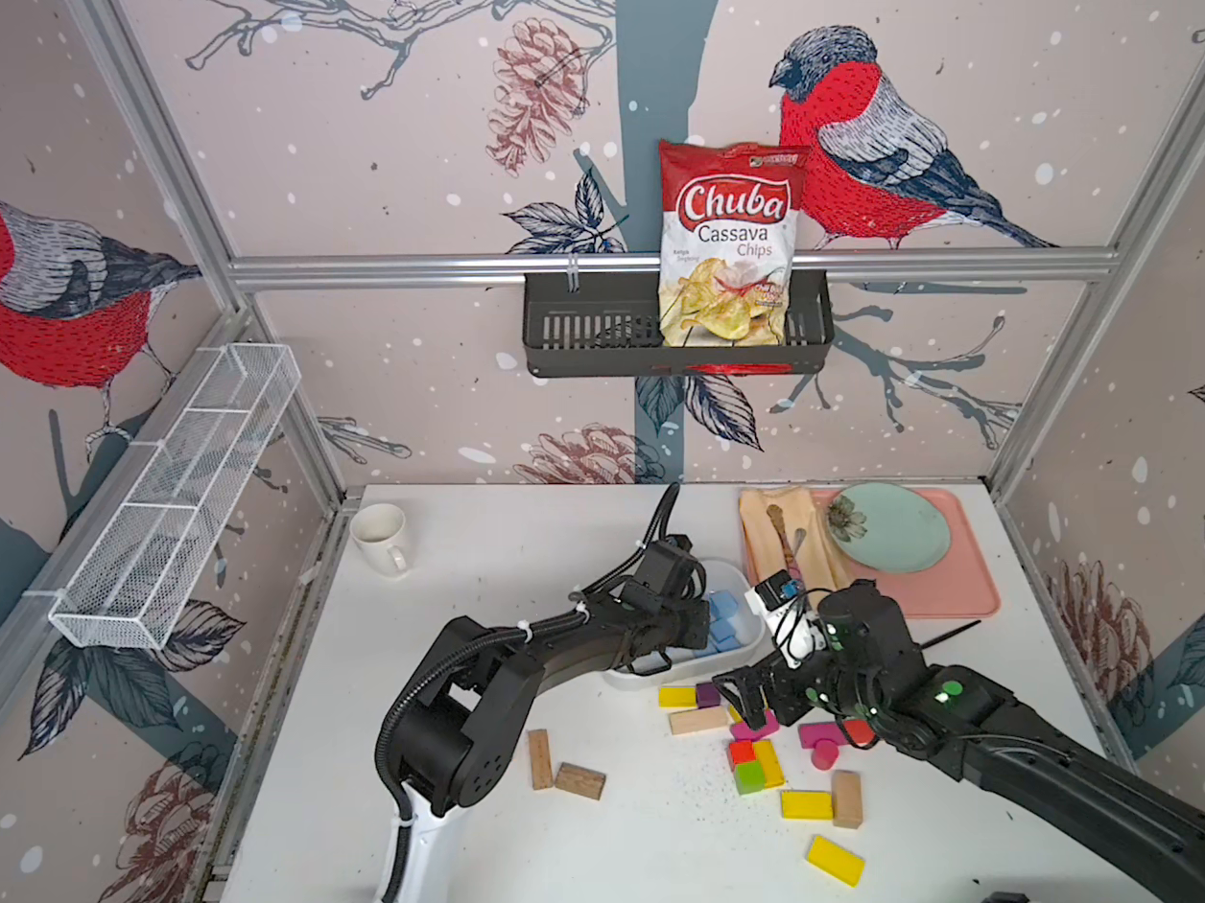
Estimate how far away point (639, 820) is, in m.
0.863
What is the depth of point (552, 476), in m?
1.256
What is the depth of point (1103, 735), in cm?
97.9
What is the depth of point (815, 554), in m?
1.113
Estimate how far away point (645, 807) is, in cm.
87.6
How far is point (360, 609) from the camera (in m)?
1.074
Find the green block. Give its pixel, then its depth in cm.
(750, 775), 88.6 cm
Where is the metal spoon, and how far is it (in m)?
(775, 513), 1.179 m
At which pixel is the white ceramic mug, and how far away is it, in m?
(377, 528), 1.075 m
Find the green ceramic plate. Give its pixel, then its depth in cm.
(905, 534), 114.5 cm
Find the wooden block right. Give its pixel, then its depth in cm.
(847, 785), 86.8 cm
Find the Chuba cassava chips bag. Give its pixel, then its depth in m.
(726, 258), 0.865 m
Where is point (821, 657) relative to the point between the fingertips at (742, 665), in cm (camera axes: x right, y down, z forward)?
6.2, -2.7, -10.5
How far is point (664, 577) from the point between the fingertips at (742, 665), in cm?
13.6
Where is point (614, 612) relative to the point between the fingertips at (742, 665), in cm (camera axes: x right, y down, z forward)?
-14.4, -6.7, -5.8
